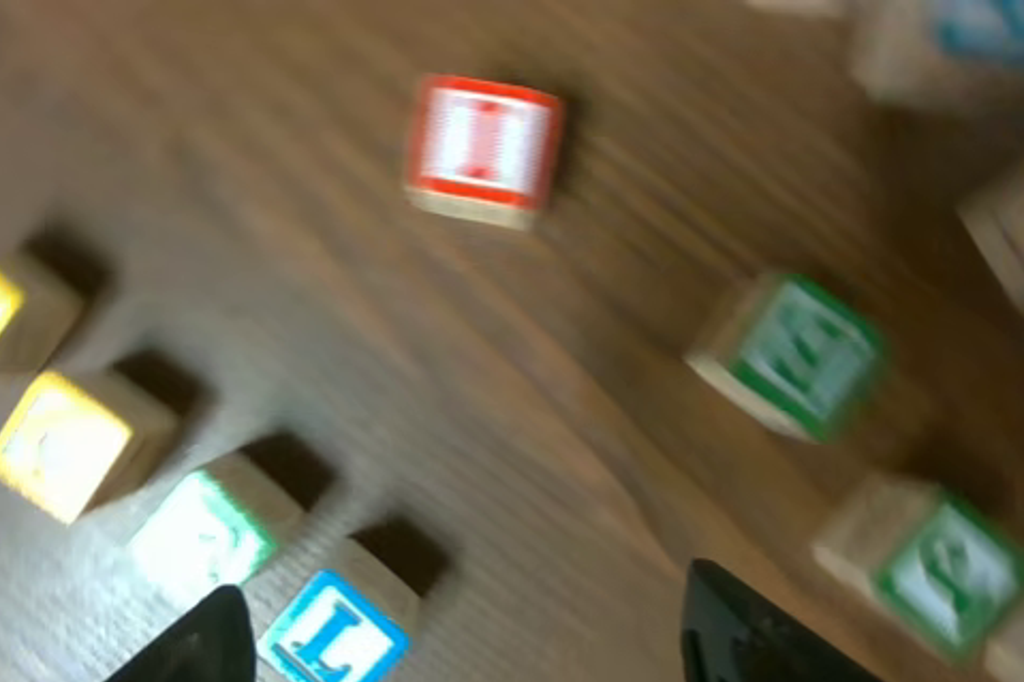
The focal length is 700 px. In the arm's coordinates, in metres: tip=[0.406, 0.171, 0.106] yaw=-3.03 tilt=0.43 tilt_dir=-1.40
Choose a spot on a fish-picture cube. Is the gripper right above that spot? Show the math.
Fish-picture cube: pixel (486, 129)
Where the gripper would land: (459, 500)
Error right in the image: about 0.006 m
Error up in the image: about 0.098 m
Image right, in the arm's axes = (cos(yaw), sin(yaw)) = (cos(-3.03), sin(-3.03)) = (-0.994, -0.111)
Image up, in the arm's axes = (-sin(yaw), cos(yaw)) = (0.111, -0.994)
Move = error right * image right + error up * image up = 0.006 * (-0.994, -0.111) + 0.098 * (0.111, -0.994) = (0.005, -0.098) m
Target = tip + move = (0.406, 0.171) + (0.005, -0.098) = (0.411, 0.073) m
Distance to move = sqrt(0.005^2 + (-0.098)^2) = 0.098 m
Lined up (within 0.02 m)? 0.098 >= 0.02, so no
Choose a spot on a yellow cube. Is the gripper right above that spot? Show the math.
Yellow cube: pixel (86, 435)
Where the gripper would land: (459, 500)
Error right in the image: about -0.098 m
Error up in the image: about 0.020 m
Image right, in the arm's axes = (cos(yaw), sin(yaw)) = (cos(-3.03), sin(-3.03)) = (-0.994, -0.111)
Image up, in the arm's axes = (-sin(yaw), cos(yaw)) = (0.111, -0.994)
Move = error right * image right + error up * image up = -0.098 * (-0.994, -0.111) + 0.020 * (0.111, -0.994) = (0.100, -0.009) m
Target = tip + move = (0.406, 0.171) + (0.100, -0.009) = (0.506, 0.162) m
Distance to move = sqrt(0.100^2 + (-0.009)^2) = 0.100 m
Lined up (within 0.02 m)? 0.100 >= 0.02, so no
